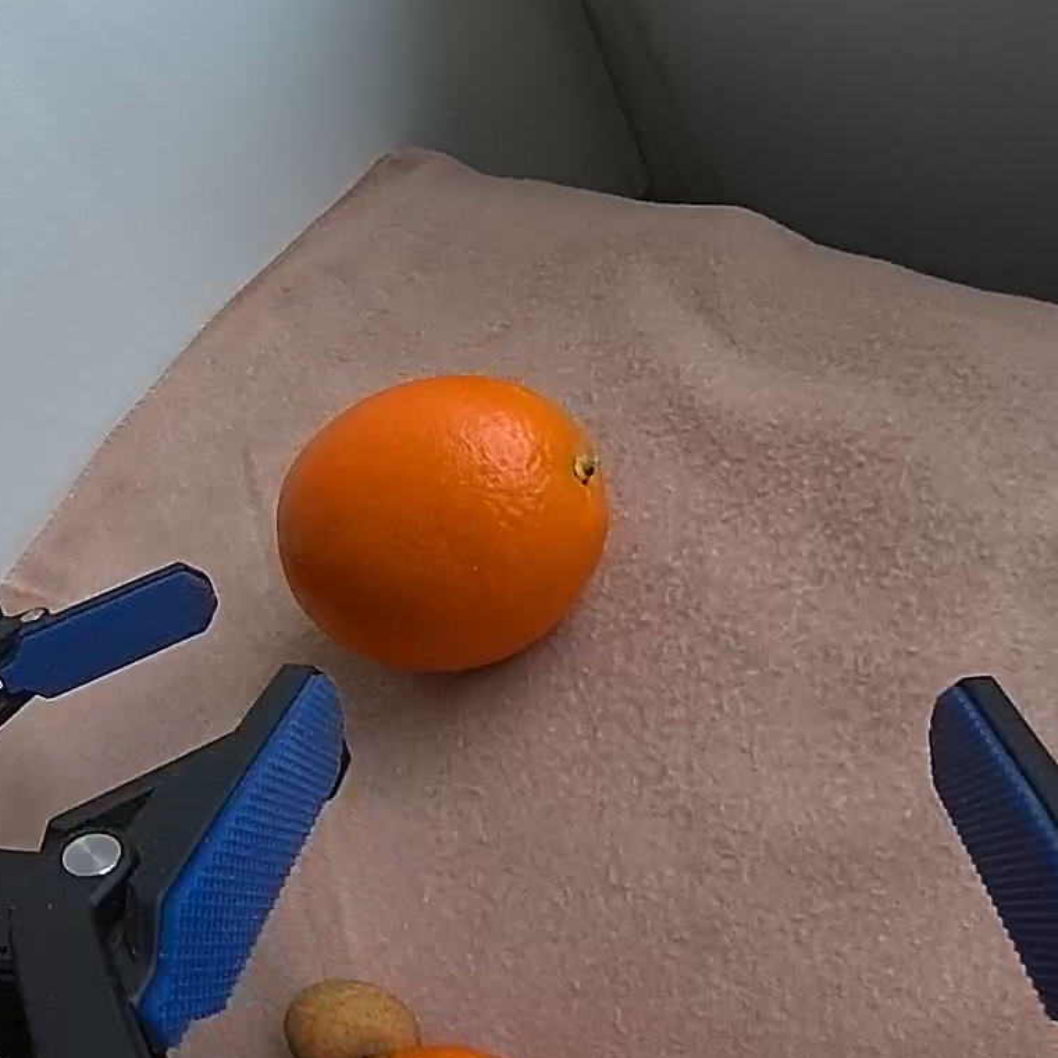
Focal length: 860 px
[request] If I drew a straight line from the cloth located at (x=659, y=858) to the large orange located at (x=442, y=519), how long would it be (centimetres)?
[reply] About 7.9 centimetres apart.
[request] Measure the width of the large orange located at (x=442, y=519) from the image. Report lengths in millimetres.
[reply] My estimate is 71 millimetres.
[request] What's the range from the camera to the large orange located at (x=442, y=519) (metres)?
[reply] I'd estimate 0.160 metres.
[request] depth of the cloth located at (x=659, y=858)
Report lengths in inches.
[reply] Approximately 6.1 inches.
